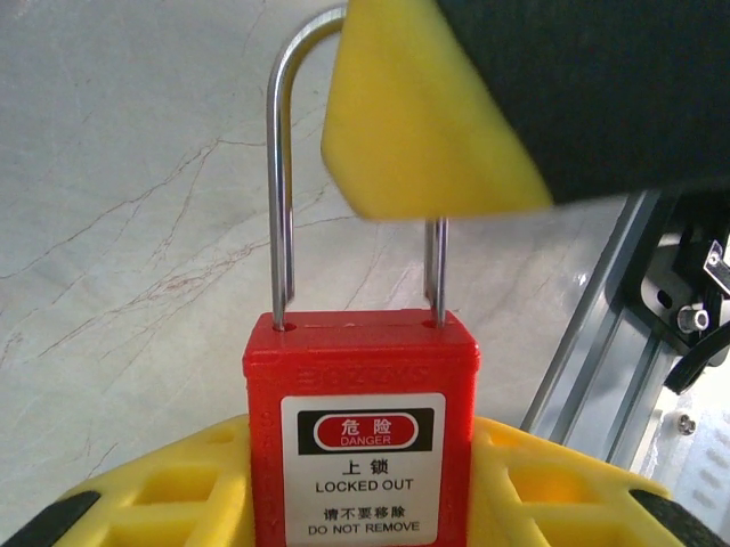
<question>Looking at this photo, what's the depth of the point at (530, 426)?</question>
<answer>roughly 188 millimeters</answer>
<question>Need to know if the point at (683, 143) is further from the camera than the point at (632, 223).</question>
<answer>no</answer>
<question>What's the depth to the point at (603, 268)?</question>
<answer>roughly 207 millimeters</answer>
